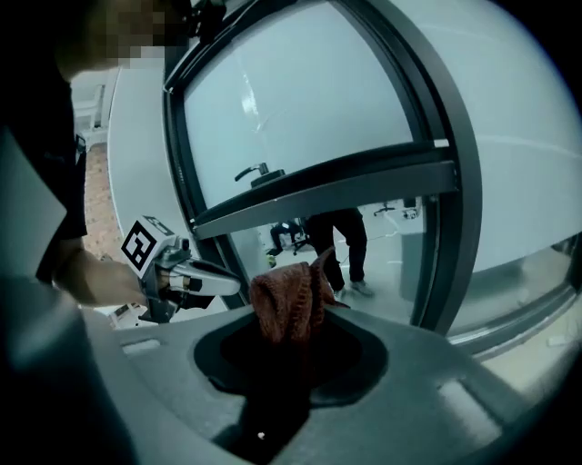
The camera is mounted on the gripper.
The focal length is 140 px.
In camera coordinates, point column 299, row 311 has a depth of 8cm.
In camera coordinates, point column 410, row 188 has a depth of 21cm.
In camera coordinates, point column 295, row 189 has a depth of 31cm.
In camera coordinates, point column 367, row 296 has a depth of 100cm.
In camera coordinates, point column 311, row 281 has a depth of 9cm.
